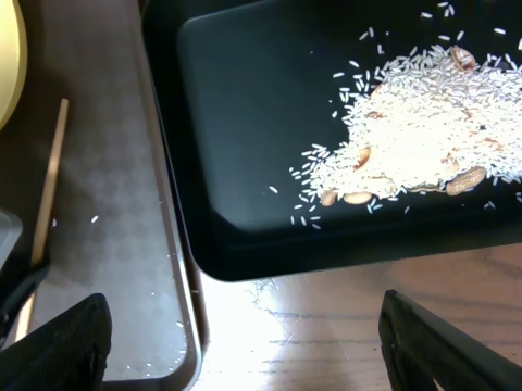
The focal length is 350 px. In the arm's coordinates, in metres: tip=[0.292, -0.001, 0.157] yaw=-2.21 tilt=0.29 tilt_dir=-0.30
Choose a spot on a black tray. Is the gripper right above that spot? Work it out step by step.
Black tray: pixel (247, 55)
Spot straight below the gripper: (261, 207)
Error right in the picture ≈ -0.012 m
Error up in the picture ≈ 0.106 m
Picture right, in the arm's axes = (cos(yaw), sin(yaw)) = (cos(-2.21), sin(-2.21)) = (-0.597, -0.803)
Picture up, in the arm's axes = (-sin(yaw), cos(yaw)) = (0.803, -0.597)
Move = error right × picture right + error up × picture up = -0.012 × (-0.597, -0.803) + 0.106 × (0.803, -0.597) = (0.092, -0.054) m
New position = tip + move = (0.292, -0.001) + (0.092, -0.054) = (0.384, -0.055) m
Length of the move = √(0.092² + (-0.054)²) = 0.107 m
Lined up (within 0.02 m)? 0.107 ≥ 0.02, so no
